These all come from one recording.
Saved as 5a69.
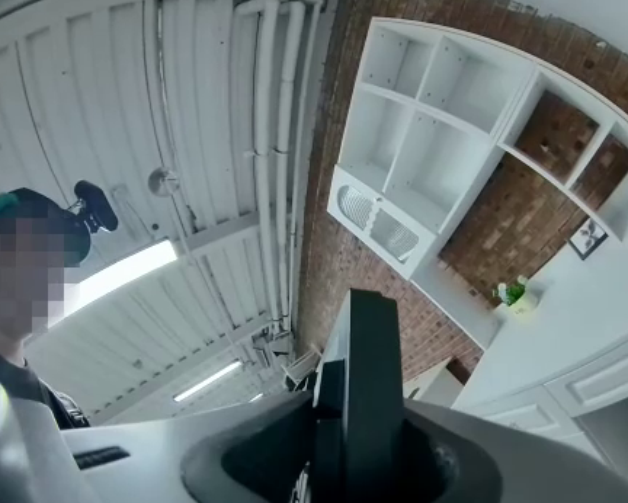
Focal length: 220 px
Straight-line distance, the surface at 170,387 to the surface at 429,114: 4.420 m.
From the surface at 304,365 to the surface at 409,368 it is 2.103 m.
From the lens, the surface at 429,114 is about 0.688 m away.
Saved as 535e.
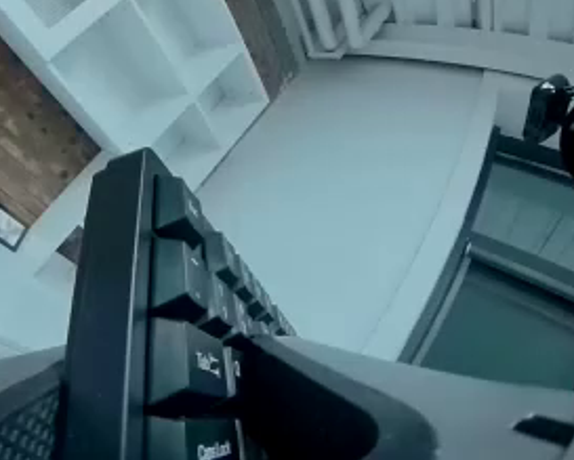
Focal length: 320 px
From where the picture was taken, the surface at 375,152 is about 1.479 m away.
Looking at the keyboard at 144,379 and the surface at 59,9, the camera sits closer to the keyboard at 144,379.
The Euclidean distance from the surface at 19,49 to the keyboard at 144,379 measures 1.015 m.
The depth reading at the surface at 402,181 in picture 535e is 1.358 m.
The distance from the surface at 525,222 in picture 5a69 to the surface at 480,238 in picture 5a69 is 0.239 m.
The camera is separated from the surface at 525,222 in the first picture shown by 0.719 m.
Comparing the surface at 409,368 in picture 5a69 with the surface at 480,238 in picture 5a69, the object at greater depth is the surface at 409,368 in picture 5a69.
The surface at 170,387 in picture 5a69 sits 2.911 m from the camera.
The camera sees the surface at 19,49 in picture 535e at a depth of 0.583 m.
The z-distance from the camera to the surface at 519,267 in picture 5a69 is 0.782 m.
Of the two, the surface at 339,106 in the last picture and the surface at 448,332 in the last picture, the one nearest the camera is the surface at 448,332 in the last picture.
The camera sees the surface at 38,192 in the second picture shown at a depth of 0.924 m.
